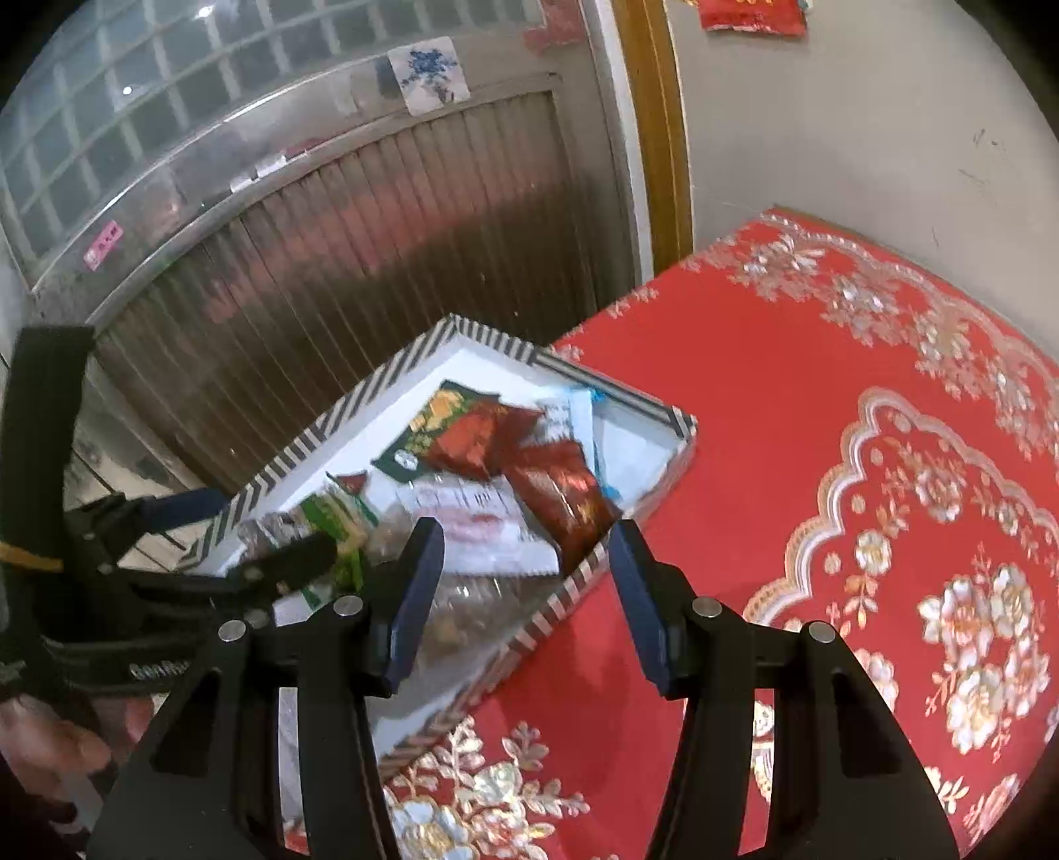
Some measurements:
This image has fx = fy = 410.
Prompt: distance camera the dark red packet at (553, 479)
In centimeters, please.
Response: 18.6 cm

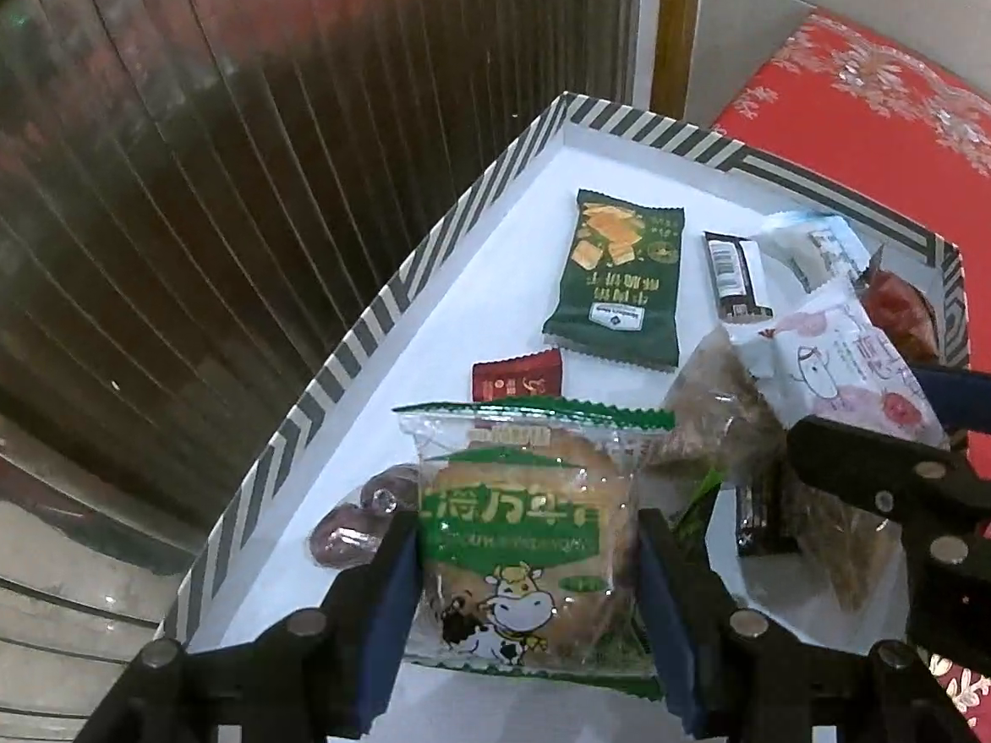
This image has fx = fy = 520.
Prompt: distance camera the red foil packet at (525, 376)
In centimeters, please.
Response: 19.5 cm

